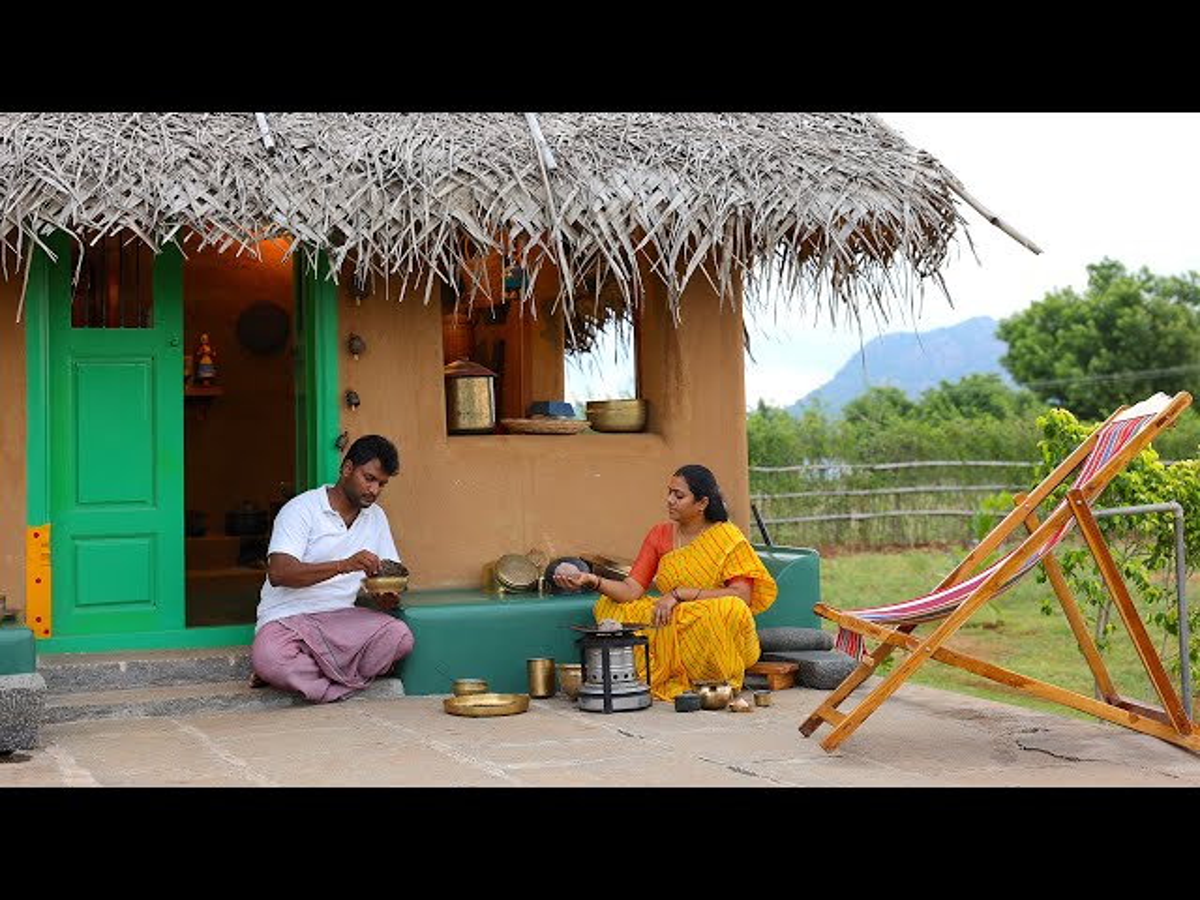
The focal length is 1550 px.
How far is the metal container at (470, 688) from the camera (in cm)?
629.7
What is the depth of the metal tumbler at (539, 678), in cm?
655.1
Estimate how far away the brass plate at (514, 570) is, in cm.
724.6
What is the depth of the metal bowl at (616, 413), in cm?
785.5
